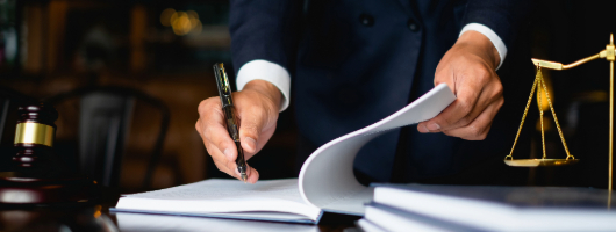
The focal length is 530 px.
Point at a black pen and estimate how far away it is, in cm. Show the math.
Location: (230, 116)
Opposite edges: (217, 63), (245, 181)
Apparent span = √((245 − 217)² + (181 − 63)²) = 121 px
True span ≈ 15.4 cm
Distance = focal length × true span / apparent span = 530 × 15.4 / 121 = 67.5 cm
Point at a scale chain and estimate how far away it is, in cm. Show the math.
Location: (524, 113)
Opposite edges: (510, 158), (539, 67)
Apparent span = √((539 − 510)² + (158 − 67)²) = 96 px
True span ≈ 10.0 cm
Distance = focal length × true span / apparent span = 530 × 10.0 / 96 = 55.2 cm
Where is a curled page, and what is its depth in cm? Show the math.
Location: (343, 150)
Opposite edges: (306, 201), (446, 85)
Apparent span = √((446 − 306)² + (201 − 85)²) = 182 px
True span ≈ 18.6 cm
Distance = focal length × true span / apparent span = 530 × 18.6 / 182 = 54.2 cm
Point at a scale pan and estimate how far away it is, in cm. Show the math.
Location: (539, 162)
Opposite edges: (505, 162), (579, 160)
Apparent span = √((579 − 505)² + (162 − 160)²) = 74 px
True span ≈ 7.2 cm
Distance = focal length × true span / apparent span = 530 × 7.2 / 74 = 51.6 cm
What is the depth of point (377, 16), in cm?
92.4
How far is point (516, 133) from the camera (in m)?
0.919
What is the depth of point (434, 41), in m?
0.907
